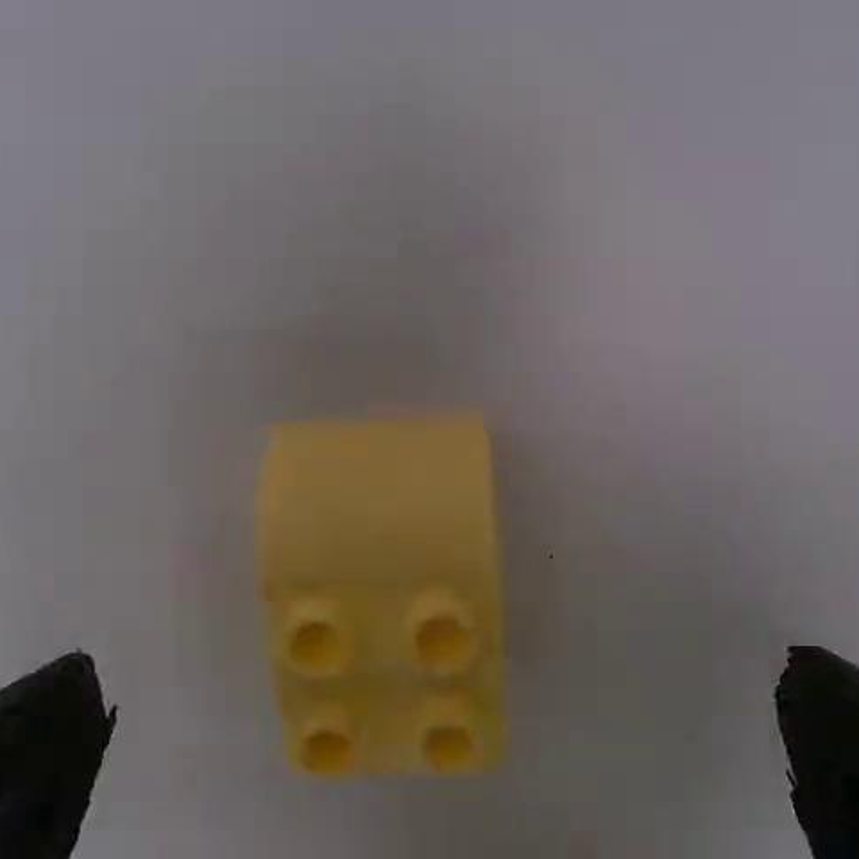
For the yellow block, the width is 31 millimetres.
